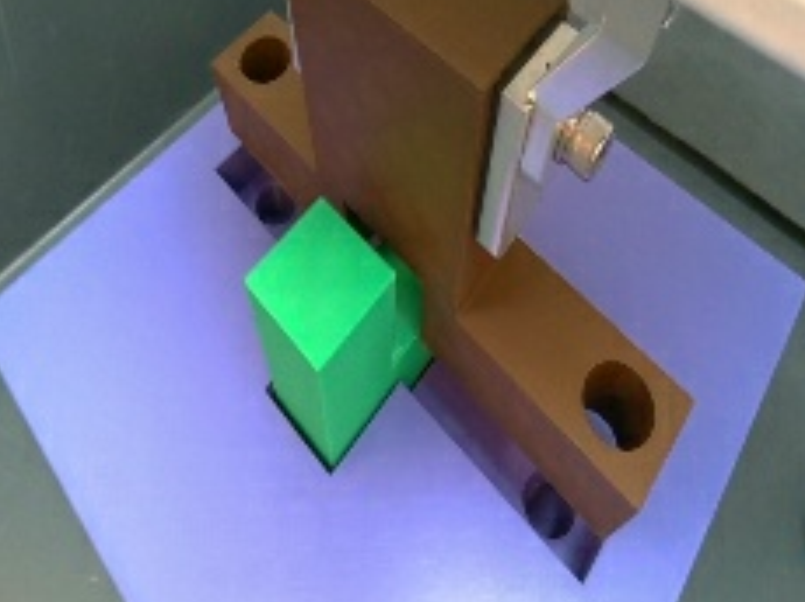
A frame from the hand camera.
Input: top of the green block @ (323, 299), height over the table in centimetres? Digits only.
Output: 10.8
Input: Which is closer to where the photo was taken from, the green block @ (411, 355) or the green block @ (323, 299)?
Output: green block @ (323, 299)
